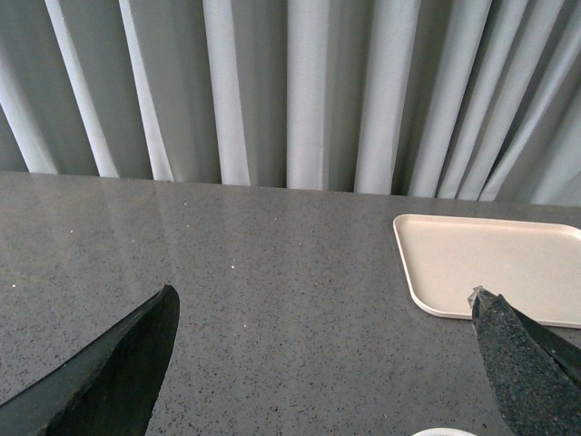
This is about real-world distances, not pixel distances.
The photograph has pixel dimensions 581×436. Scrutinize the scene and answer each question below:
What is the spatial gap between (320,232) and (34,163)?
0.609 metres

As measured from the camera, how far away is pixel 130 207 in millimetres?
636

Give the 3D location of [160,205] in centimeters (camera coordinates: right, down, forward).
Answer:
(-23.0, -3.1, 64.1)

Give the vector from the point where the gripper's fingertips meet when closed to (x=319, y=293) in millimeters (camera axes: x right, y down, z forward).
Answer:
(27, 66, 349)

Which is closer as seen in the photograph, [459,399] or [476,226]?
[459,399]

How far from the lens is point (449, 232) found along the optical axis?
579 millimetres

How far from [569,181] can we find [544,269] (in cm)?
25.3

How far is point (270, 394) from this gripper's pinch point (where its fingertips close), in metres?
0.273

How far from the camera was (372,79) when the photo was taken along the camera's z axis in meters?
0.583

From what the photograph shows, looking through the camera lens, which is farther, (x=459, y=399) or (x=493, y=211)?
(x=493, y=211)

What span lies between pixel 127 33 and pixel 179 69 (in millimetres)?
92

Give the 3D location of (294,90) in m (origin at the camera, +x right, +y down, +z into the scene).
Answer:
(0.008, -0.220, 0.598)

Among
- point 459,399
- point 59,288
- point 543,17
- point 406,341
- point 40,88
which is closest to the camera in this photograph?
point 459,399

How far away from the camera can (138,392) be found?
7.9 cm

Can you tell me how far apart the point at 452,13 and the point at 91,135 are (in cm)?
64.6

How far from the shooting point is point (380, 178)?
2.224 feet

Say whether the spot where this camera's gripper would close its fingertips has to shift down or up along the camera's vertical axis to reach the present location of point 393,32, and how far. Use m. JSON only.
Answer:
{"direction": "up", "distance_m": 0.301}

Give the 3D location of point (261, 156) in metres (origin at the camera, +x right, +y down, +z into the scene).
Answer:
(-0.054, -0.128, 0.695)

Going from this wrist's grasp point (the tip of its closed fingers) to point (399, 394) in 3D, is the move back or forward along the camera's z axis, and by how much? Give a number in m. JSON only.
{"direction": "forward", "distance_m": 0.236}

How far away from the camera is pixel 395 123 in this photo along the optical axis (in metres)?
0.611

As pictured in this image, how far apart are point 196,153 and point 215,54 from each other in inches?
8.20

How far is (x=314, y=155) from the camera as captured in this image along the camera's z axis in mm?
659

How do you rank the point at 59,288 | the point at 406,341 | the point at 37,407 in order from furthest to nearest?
1. the point at 59,288
2. the point at 406,341
3. the point at 37,407

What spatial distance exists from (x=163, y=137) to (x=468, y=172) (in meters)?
0.556

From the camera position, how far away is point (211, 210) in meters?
0.630

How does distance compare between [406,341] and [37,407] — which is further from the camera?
[406,341]

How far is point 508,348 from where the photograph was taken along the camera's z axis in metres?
0.084
